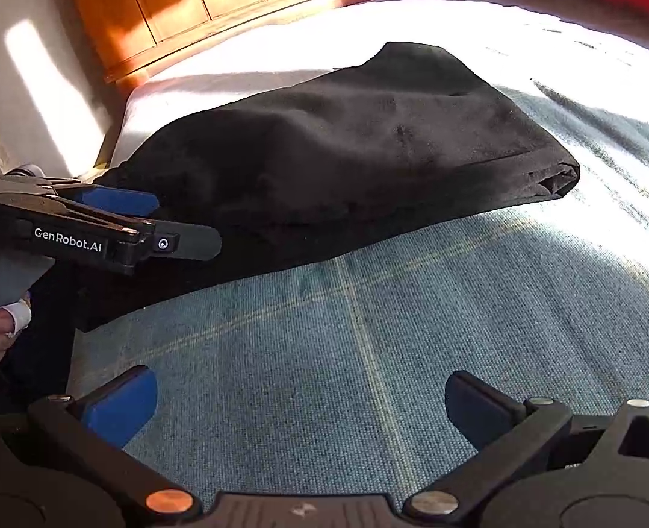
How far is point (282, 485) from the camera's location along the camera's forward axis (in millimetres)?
165

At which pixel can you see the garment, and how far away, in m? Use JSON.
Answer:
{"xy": [379, 156], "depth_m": 0.283}

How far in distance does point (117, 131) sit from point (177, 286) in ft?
3.06

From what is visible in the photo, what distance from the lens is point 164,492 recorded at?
0.06m

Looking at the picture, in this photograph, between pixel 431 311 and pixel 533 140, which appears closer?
pixel 431 311

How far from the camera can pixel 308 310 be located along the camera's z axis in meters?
0.23

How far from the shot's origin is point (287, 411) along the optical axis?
19.1 cm

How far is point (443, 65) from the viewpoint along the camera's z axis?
0.38 metres

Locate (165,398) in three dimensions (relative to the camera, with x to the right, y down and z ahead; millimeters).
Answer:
(-81, 70, 214)

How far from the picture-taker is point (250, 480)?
170 mm

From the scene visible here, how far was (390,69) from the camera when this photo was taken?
397mm

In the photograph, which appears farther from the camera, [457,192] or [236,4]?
[236,4]

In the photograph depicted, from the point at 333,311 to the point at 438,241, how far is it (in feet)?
0.24

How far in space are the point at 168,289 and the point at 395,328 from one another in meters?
0.14

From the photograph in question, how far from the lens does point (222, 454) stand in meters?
0.18

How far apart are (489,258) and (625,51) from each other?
1.305 feet

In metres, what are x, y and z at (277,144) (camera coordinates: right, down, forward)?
(-0.033, -0.084, 0.308)

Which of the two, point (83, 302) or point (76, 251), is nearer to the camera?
point (76, 251)
